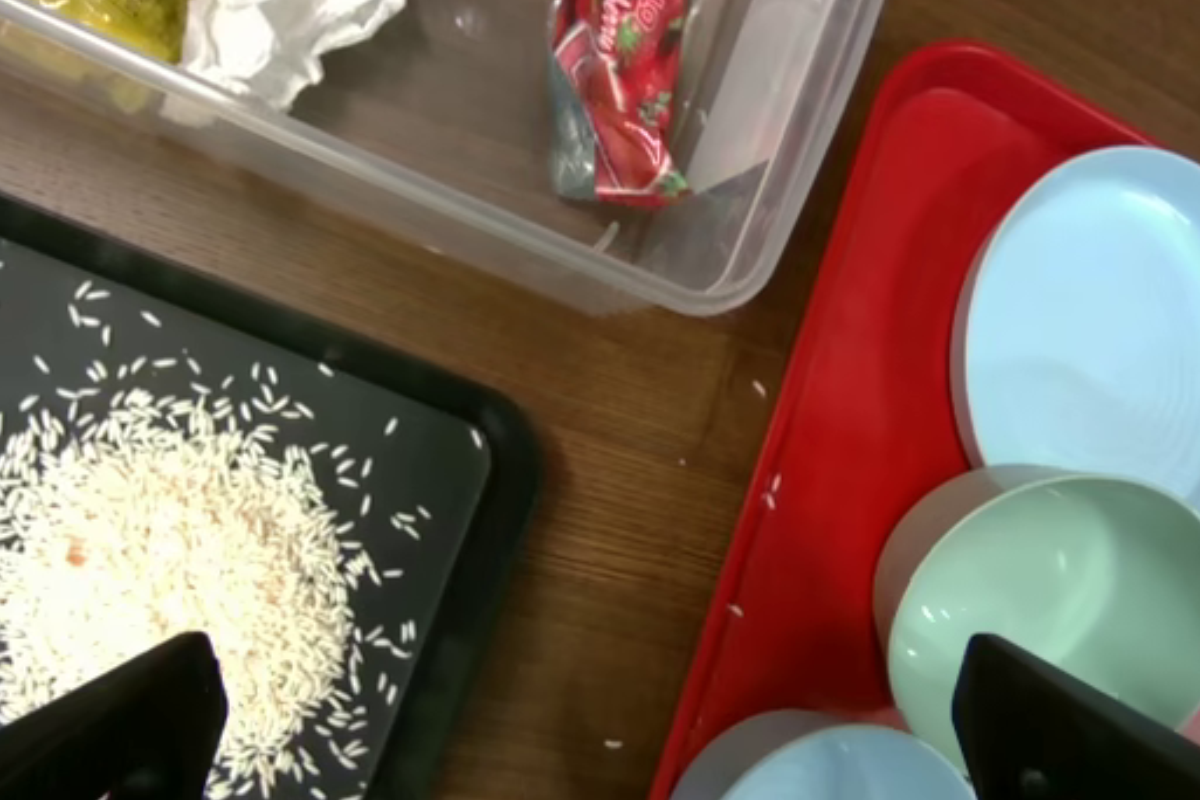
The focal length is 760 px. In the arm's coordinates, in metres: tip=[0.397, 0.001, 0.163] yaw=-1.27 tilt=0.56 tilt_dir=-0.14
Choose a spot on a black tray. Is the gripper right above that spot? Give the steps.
Black tray: pixel (476, 471)
Going straight down, the gripper lands at: (463, 522)
Gap right in the image ≈ 0.003 m
Gap up in the image ≈ 0.018 m
Image right, in the arm's axes = (cos(yaw), sin(yaw)) = (cos(-1.27), sin(-1.27)) = (0.296, -0.955)
Image up, in the arm's axes = (-sin(yaw), cos(yaw)) = (0.955, 0.296)
Move = gap right × image right + gap up × image up = 0.003 × (0.296, -0.955) + 0.018 × (0.955, 0.296) = (0.018, 0.002) m
Goal = tip + move = (0.397, 0.001) + (0.018, 0.002) = (0.415, 0.003) m
Length of the move = √(0.018² + 0.002²) = 0.018 m
Lined up (within 0.02 m)? 0.018 < 0.02, so yes
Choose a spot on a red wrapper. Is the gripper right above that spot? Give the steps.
Red wrapper: pixel (618, 76)
Going straight down, the gripper lands at: (463, 522)
Gap right in the image ≈ 0.044 m
Gap up in the image ≈ 0.145 m
Image right, in the arm's axes = (cos(yaw), sin(yaw)) = (cos(-1.27), sin(-1.27)) = (0.296, -0.955)
Image up, in the arm's axes = (-sin(yaw), cos(yaw)) = (0.955, 0.296)
Move = gap right × image right + gap up × image up = 0.044 × (0.296, -0.955) + 0.145 × (0.955, 0.296) = (0.151, 0.001) m
Goal = tip + move = (0.397, 0.001) + (0.151, 0.001) = (0.548, 0.002) m
Length of the move = √(0.151² + 0.001²) = 0.151 m
Lined up (within 0.02 m)? 0.151 ≥ 0.02, so no
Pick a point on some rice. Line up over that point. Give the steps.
Rice: pixel (148, 543)
Going straight down, the gripper lands at: (463, 522)
Gap right in the image ≈ -0.098 m
Gap up in the image ≈ -0.004 m
Image right, in the arm's axes = (cos(yaw), sin(yaw)) = (cos(-1.27), sin(-1.27)) = (0.296, -0.955)
Image up, in the arm's axes = (-sin(yaw), cos(yaw)) = (0.955, 0.296)
Move = gap right × image right + gap up × image up = -0.098 × (0.296, -0.955) + (-0.004) × (0.955, 0.296) = (-0.033, 0.092) m
Goal = tip + move = (0.397, 0.001) + (-0.033, 0.092) = (0.364, 0.093) m
Length of the move = √((-0.033)² + 0.092²) = 0.098 m
Already lined up (within 0.02 m)? 0.098 ≥ 0.02, so no
